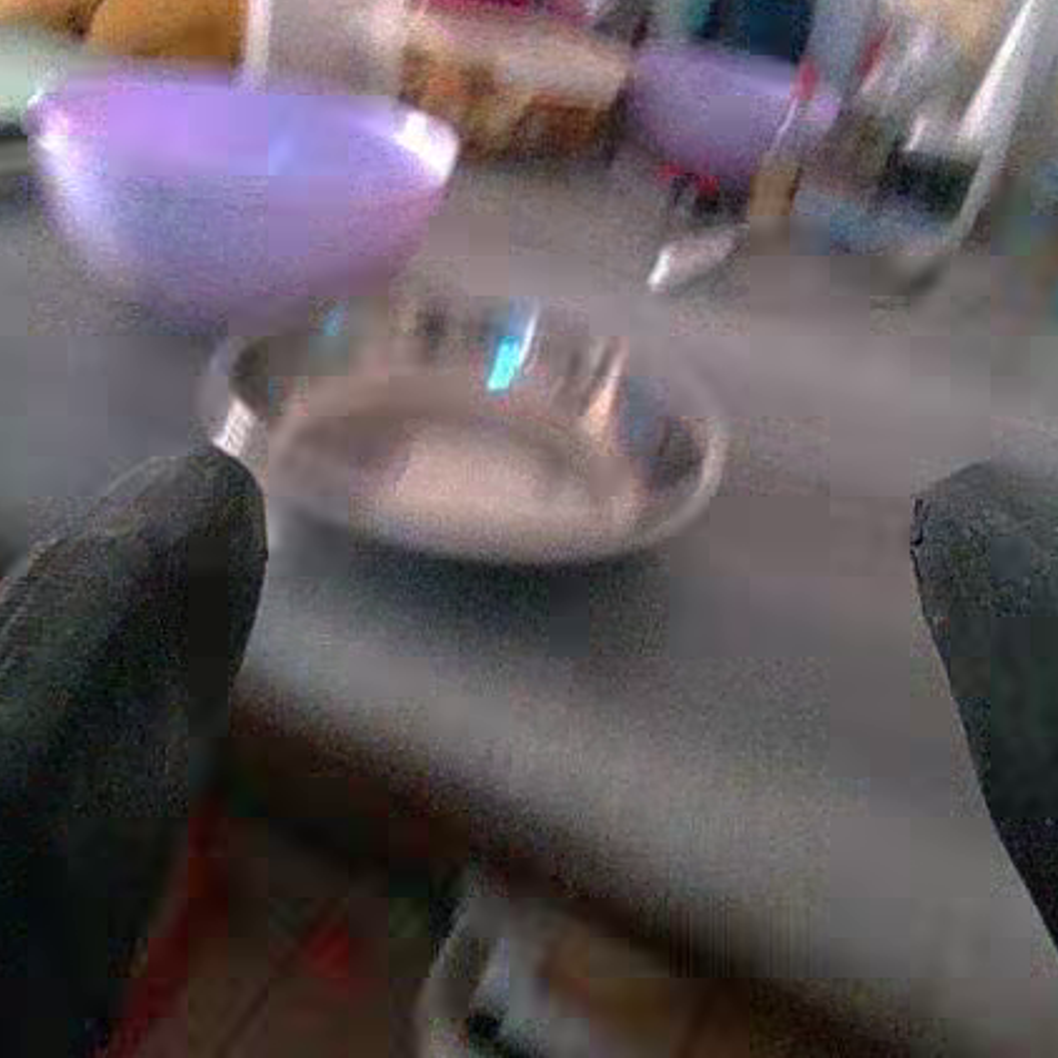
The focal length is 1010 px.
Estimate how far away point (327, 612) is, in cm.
22.8
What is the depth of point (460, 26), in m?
0.592
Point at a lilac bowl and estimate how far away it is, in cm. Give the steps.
Position in the image: (166, 211)
Edge pixels: (43, 182), (423, 229)
Size in the image = √((423 − 43)² + (229 − 182)²) = 383 px
Physical size ≈ 11.7 cm
Distance from the camera = focal length × physical size / size in the image = 1010 × 11.7 / 383 = 30.9 cm
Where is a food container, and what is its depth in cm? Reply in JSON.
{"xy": [527, 86], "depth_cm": 57.8}
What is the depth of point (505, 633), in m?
0.234
